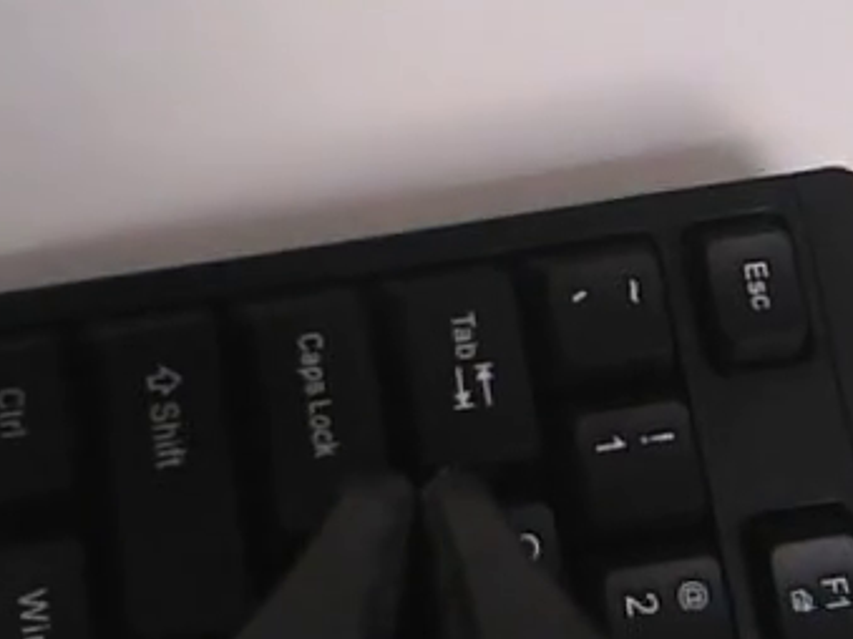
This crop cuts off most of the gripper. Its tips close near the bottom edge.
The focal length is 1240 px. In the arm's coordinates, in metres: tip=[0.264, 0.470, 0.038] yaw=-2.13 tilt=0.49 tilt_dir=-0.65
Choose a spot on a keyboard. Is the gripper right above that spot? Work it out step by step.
Keyboard: pixel (76, 476)
Going straight down, the gripper lands at: (383, 573)
Offset right in the picture ≈ -0.040 m
Offset up in the picture ≈ 0.014 m
Picture right, in the arm's axes = (cos(yaw), sin(yaw)) = (cos(-2.13), sin(-2.13)) = (-0.531, -0.848)
Picture up, in the arm's axes = (-sin(yaw), cos(yaw)) = (0.848, -0.531)
Move = offset right × picture right + offset up × picture up = -0.040 × (-0.531, -0.848) + 0.014 × (0.848, -0.531) = (0.033, 0.026) m
New position = tip + move = (0.264, 0.470) + (0.033, 0.026) = (0.297, 0.496) m
Distance to move = √(0.033² + 0.026²) = 0.042 m
Lined up (within 0.02 m)? 0.042 ≥ 0.02, so no
